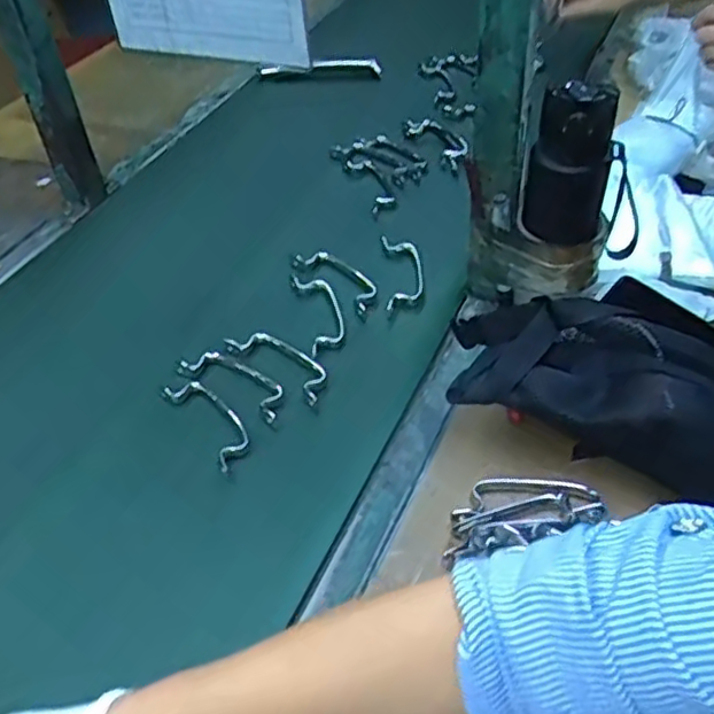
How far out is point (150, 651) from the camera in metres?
0.835

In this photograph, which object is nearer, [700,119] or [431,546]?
[431,546]

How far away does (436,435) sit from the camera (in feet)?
2.118

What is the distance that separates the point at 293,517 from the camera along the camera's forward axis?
78.4 centimetres

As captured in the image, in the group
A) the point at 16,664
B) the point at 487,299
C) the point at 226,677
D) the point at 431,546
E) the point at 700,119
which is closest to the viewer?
the point at 226,677

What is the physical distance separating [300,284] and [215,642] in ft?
1.358

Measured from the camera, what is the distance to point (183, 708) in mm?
386

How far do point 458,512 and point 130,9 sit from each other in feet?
1.837

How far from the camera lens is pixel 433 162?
3.158 feet

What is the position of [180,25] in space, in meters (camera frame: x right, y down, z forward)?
(-0.168, -0.316, 0.702)

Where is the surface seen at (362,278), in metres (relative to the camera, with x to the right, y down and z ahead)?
(0.006, -0.085, 0.794)

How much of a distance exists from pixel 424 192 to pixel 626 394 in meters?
0.430

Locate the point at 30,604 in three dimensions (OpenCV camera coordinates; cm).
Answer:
(-37.1, 28.1, 83.6)

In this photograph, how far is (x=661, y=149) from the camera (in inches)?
37.23

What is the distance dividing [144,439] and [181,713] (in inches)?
17.89

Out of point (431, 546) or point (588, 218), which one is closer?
point (431, 546)

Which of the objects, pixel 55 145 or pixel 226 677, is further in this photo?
pixel 55 145

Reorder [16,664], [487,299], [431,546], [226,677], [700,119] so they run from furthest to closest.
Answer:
[700,119], [16,664], [487,299], [431,546], [226,677]

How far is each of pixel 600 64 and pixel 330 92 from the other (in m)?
0.437

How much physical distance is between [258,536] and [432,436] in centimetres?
26.2

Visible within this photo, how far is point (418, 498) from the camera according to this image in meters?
0.606

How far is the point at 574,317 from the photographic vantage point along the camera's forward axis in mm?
605

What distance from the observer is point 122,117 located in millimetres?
1089
